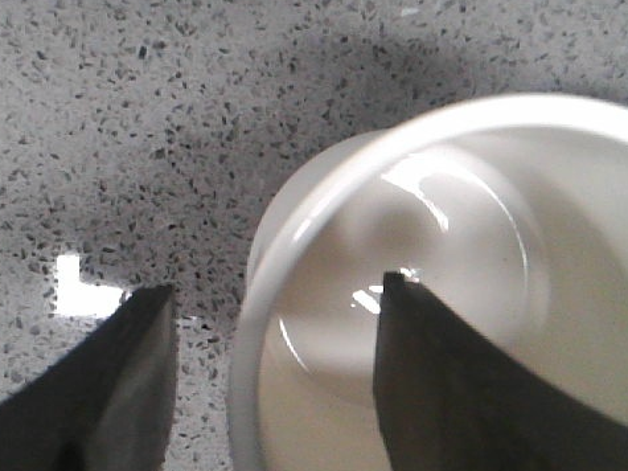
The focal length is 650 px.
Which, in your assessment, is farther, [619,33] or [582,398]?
[619,33]

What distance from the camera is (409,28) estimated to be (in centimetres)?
18.2

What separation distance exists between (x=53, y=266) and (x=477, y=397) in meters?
0.134

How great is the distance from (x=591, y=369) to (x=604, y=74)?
85 mm

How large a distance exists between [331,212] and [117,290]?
103 mm

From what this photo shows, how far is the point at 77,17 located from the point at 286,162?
0.070 m

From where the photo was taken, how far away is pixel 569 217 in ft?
0.524

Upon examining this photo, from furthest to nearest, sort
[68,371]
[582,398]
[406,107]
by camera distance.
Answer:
[406,107], [582,398], [68,371]

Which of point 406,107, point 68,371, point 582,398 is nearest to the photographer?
point 68,371

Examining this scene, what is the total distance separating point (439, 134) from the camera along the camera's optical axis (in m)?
0.099

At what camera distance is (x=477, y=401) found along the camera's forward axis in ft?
0.273

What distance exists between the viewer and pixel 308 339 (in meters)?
0.188

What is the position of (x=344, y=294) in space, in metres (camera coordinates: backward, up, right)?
(-0.187, -0.017, 0.009)

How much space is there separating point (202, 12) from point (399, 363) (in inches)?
4.49

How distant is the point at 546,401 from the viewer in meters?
0.081

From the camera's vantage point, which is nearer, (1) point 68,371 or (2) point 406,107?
(1) point 68,371

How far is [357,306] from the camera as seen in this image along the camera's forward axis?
0.188m

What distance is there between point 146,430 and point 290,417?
0.074 m

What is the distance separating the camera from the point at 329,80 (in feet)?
0.596

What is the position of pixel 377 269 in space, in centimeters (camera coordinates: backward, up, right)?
(-18.7, -0.9, 1.8)

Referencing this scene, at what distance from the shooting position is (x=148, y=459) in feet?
0.332

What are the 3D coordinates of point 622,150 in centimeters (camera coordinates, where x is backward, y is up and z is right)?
(-10.8, 1.4, 5.0)

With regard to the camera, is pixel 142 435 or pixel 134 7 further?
pixel 134 7
